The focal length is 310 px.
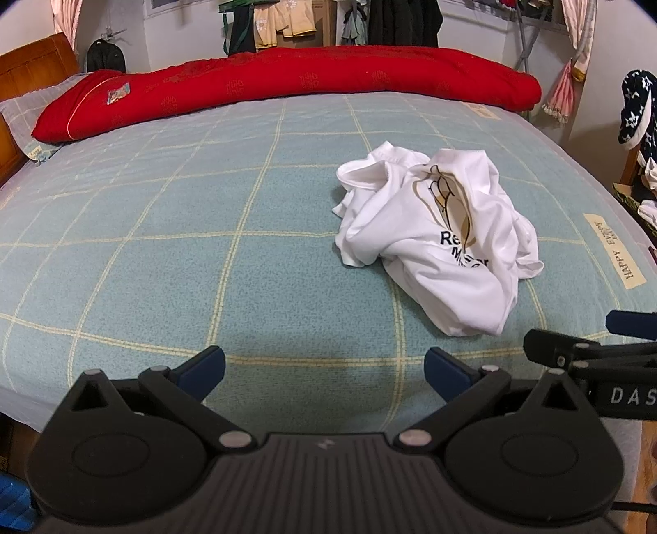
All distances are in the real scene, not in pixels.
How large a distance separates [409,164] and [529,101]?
865 millimetres

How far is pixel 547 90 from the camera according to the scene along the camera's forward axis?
1.450m

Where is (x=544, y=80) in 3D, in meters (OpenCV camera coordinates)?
(1.531, -1.421, 1.445)

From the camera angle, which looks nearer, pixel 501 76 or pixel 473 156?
pixel 473 156

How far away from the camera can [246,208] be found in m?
0.348

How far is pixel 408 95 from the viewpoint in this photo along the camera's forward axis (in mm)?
720

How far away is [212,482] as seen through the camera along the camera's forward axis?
44mm

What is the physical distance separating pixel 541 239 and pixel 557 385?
33.1 centimetres

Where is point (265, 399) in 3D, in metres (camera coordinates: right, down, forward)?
(-0.047, 0.087, 0.203)

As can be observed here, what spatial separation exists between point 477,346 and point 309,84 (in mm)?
735

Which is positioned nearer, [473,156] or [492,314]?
[492,314]

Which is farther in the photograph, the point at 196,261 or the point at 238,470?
the point at 196,261

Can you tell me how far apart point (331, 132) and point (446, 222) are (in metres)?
0.371

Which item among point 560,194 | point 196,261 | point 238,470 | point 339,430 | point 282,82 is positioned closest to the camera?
point 238,470

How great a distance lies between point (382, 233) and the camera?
0.225 meters

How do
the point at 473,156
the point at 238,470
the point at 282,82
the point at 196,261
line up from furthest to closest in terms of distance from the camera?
the point at 282,82, the point at 196,261, the point at 473,156, the point at 238,470

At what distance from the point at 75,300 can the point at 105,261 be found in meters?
0.061

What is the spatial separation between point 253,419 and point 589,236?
491mm

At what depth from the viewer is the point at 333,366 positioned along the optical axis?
0.730ft

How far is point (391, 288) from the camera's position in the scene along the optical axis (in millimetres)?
268

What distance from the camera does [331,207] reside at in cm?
34.9

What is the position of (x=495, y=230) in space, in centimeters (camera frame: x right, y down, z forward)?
(12.7, -3.7, 21.2)

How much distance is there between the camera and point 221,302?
256 mm
